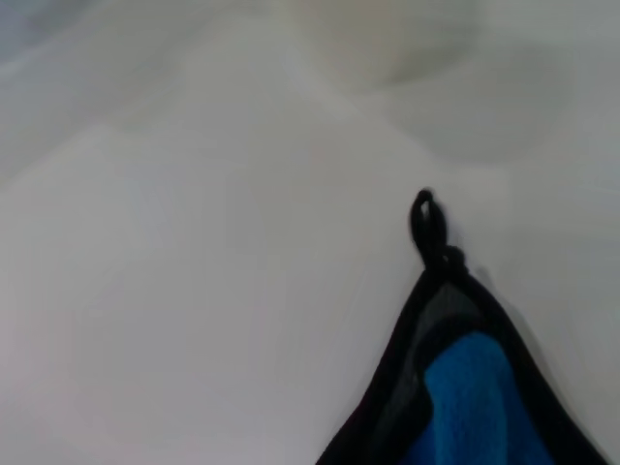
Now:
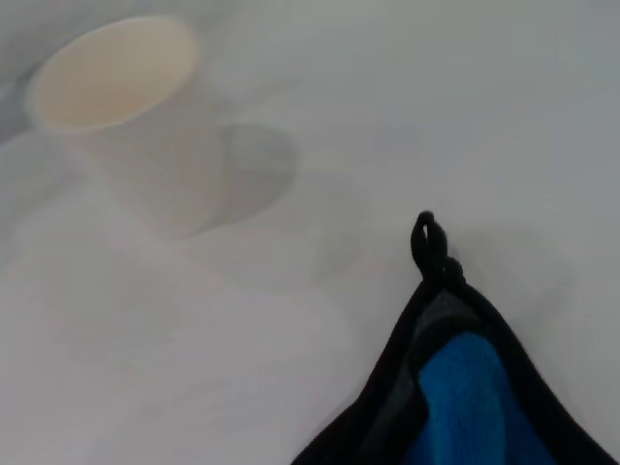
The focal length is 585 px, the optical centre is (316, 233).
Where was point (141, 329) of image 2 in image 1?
[311, 181]
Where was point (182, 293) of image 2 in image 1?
[349, 150]
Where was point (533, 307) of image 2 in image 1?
out of view
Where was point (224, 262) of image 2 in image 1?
[392, 122]
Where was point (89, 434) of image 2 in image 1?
[267, 271]
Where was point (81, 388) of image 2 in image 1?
[257, 229]
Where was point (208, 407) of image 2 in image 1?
[377, 263]
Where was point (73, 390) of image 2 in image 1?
[249, 230]
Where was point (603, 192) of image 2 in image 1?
out of view
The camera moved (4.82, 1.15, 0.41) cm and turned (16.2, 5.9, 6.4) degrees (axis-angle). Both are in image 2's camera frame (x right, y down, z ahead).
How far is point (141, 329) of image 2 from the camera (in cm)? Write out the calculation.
Match in image 1: (311, 181)
Lens distortion: small
With the camera's turn undone = (311, 181) rotated by (-16.2, -5.9, -6.4) degrees = (253, 352)
Shift in x = 253 - 141 = 112 px
Pixels from centre = 253 - 316 = -63 px
Depth = (focal length * move right - pixels from centre * move ahead) / shift = (585 * 4.82 - (-63) * 0.41) / 112 = (2819.7 - (-25.83)) / 112 = 2845.53 / 112 = 25.4 cm
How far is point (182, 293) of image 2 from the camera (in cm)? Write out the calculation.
Match in image 1: (349, 150)
Lens distortion: small
With the camera's turn undone = (349, 150) rotated by (-16.2, -5.9, -6.4) degrees = (288, 317)
Shift in x = 288 - 182 = 106 px
Pixels from centre = 288 - 316 = -28 px
Depth = (focal length * move right - pixels from centre * move ahead) / shift = (585 * 4.82 - (-28) * 0.41) / 106 = (2819.7 - (-11.48)) / 106 = 2831.18 / 106 = 26.7 cm
